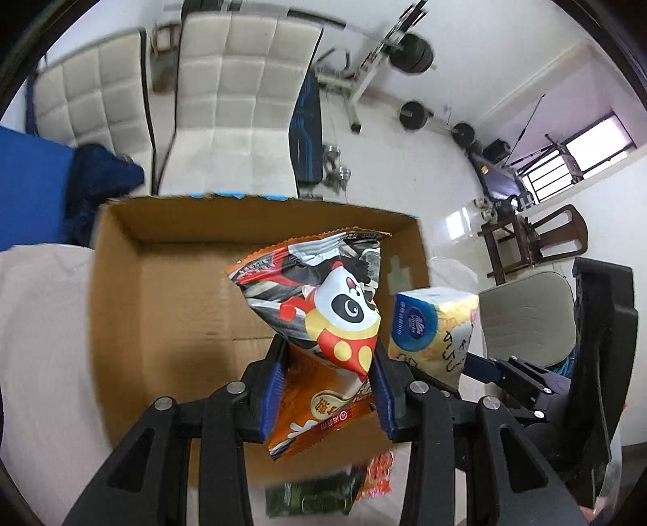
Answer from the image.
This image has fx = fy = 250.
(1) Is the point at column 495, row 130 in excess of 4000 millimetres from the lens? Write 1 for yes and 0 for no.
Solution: 0
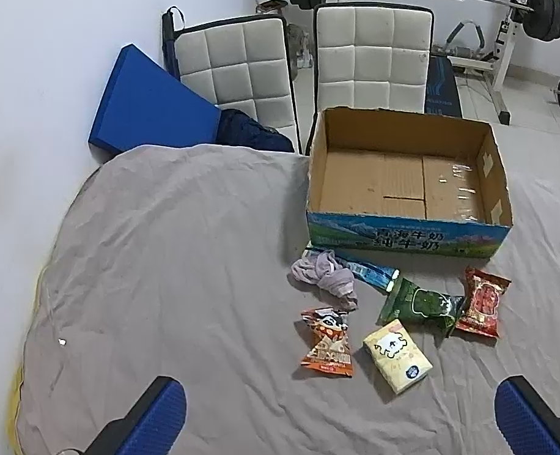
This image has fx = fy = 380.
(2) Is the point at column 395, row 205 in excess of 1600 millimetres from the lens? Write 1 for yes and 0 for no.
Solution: 0
